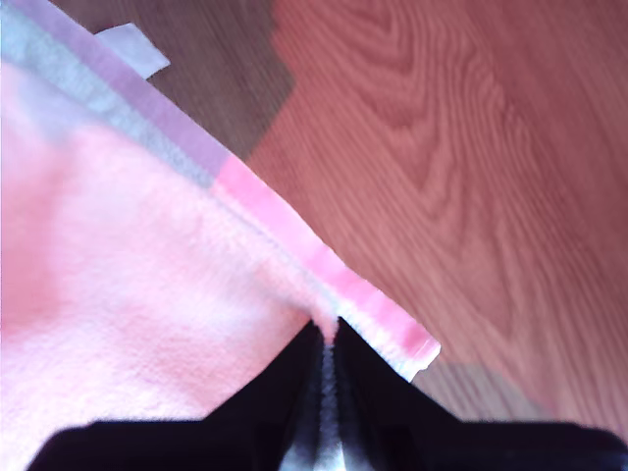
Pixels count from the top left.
Of the surface at <238, 154> and the surface at <208, 297>, the one in front from the camera's view is the surface at <208, 297>.
A string stretched from the surface at <589, 327> to the tea towel at <128, 285> would measure 18.9cm.
The tea towel at <128, 285> appears at a camera distance of 16.3cm.
The surface at <129, 183> appears at a camera distance of 17.7cm.
The actual distance between the surface at <208, 224> and the surface at <238, 154> is close to 3.8cm.
The estimated depth of the surface at <589, 327> from the camera is 19.1cm.
